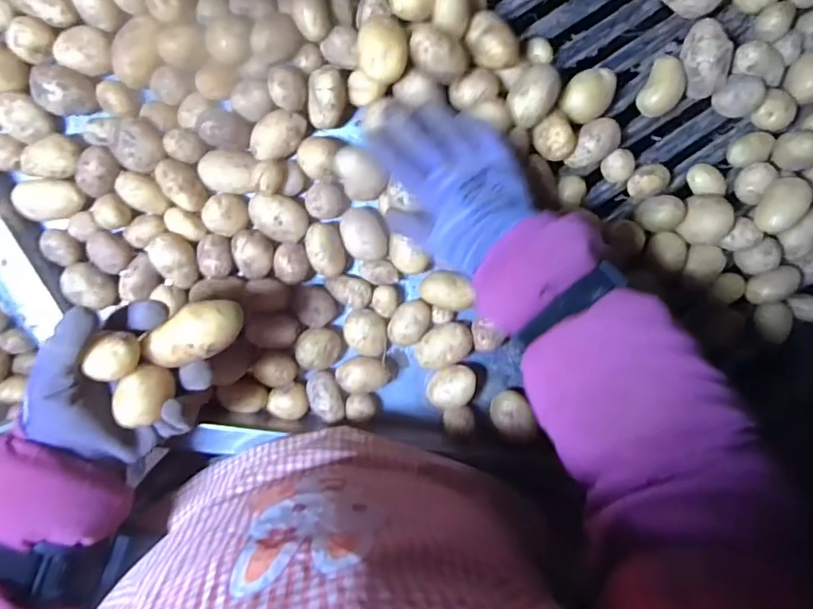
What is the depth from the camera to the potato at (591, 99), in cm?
47.4
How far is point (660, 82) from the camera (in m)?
0.463
